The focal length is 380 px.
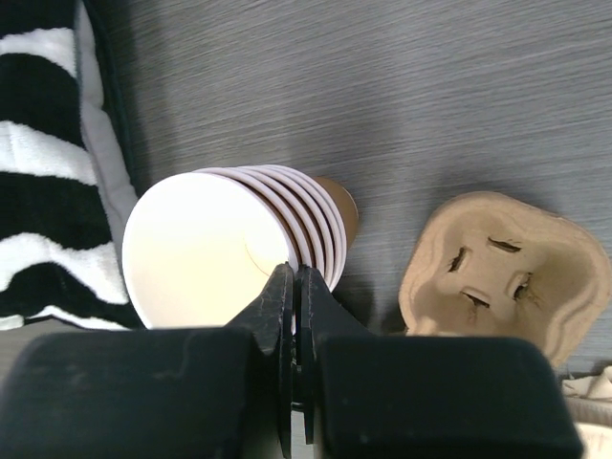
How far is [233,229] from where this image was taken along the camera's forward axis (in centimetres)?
20.0

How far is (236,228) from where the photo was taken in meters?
0.20

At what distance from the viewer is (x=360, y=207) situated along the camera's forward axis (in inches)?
12.23

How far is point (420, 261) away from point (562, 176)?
0.12m

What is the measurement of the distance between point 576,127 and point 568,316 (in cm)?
12.7

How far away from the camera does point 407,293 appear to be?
0.795 ft

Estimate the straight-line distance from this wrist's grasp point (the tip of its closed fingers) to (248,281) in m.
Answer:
0.07

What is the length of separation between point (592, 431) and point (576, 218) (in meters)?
0.15

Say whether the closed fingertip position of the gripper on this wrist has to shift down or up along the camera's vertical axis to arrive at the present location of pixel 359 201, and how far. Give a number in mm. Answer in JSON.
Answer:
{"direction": "up", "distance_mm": 41}

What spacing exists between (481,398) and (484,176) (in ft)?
0.90

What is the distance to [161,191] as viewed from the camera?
0.16 m

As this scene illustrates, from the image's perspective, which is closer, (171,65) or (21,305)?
(21,305)

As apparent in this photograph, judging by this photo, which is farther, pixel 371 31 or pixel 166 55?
pixel 166 55

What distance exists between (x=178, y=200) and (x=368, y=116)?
183 millimetres

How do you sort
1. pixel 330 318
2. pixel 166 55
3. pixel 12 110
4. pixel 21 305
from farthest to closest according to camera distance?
1. pixel 166 55
2. pixel 21 305
3. pixel 12 110
4. pixel 330 318

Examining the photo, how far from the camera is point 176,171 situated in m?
0.37

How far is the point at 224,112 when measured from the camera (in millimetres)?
340

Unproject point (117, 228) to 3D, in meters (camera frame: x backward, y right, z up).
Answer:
(-0.314, -0.161, 0.001)

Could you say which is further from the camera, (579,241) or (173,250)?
(579,241)

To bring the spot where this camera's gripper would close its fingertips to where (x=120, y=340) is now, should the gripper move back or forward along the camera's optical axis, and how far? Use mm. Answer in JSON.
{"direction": "back", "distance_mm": 115}

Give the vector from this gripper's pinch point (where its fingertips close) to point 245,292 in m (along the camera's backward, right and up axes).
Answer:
(-0.055, -0.031, -0.016)

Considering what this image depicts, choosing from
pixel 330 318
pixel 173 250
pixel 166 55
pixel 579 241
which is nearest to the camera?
pixel 330 318

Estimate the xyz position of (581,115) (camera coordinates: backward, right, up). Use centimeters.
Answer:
(-24.6, 18.2, 7.6)

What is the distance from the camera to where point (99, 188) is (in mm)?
288

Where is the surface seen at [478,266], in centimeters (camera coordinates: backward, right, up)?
(-26.4, 12.1, -2.6)

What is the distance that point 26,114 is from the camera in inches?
9.92

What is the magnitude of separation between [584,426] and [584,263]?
132 mm
